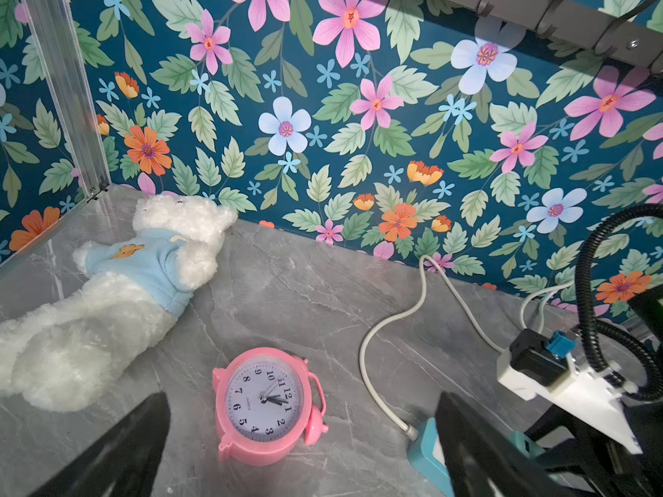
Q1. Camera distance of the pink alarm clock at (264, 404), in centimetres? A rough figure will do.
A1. About 29 centimetres from the camera.

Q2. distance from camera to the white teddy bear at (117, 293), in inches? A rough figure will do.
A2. 11 inches or so.

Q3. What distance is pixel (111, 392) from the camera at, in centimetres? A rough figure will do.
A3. Roughly 28 centimetres.

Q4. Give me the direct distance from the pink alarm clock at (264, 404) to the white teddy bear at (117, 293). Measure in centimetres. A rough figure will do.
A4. That's roughly 19 centimetres.

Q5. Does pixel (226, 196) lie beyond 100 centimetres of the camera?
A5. No.

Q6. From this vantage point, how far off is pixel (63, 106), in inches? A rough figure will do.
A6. Pixel (63, 106) sits about 16 inches away.

